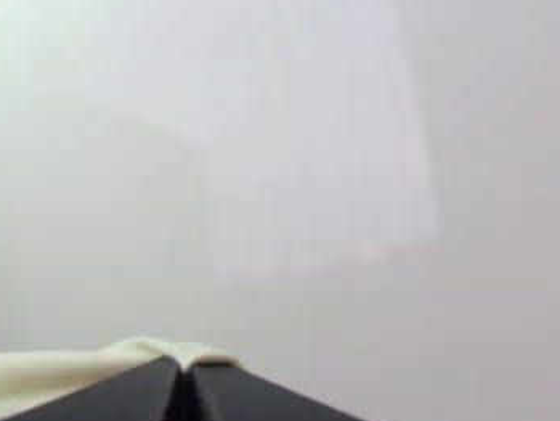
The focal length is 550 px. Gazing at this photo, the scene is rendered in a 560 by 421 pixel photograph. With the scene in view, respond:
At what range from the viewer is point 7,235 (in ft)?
2.331

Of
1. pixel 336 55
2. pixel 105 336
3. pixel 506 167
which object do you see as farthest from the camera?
pixel 105 336

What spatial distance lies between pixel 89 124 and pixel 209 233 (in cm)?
22.6

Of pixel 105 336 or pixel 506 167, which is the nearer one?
pixel 506 167

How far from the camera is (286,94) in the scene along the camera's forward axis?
0.580 m

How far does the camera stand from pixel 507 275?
492 mm

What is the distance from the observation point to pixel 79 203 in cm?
66.7

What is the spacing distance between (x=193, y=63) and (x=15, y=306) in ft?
1.351

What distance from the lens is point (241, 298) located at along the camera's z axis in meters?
0.581

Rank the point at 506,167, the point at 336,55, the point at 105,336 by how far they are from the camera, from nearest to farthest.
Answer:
the point at 506,167
the point at 336,55
the point at 105,336

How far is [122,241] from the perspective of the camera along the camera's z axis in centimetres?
63.9

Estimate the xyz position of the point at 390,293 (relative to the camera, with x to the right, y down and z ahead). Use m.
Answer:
(0.109, 0.080, 0.529)

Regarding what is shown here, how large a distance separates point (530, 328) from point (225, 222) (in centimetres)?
33.6

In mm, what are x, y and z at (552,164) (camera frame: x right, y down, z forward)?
(264, -44, 483)

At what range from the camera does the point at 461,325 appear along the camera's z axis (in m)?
0.504

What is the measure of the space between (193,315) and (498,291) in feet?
1.067

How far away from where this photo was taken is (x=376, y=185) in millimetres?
542

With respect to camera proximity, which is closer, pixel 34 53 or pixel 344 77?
pixel 344 77

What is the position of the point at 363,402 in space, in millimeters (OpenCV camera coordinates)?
(88, 191, 529)

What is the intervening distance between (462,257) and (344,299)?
4.92 inches

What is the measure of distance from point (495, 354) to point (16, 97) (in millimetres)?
703

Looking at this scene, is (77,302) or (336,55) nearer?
(336,55)

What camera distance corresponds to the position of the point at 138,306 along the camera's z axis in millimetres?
624
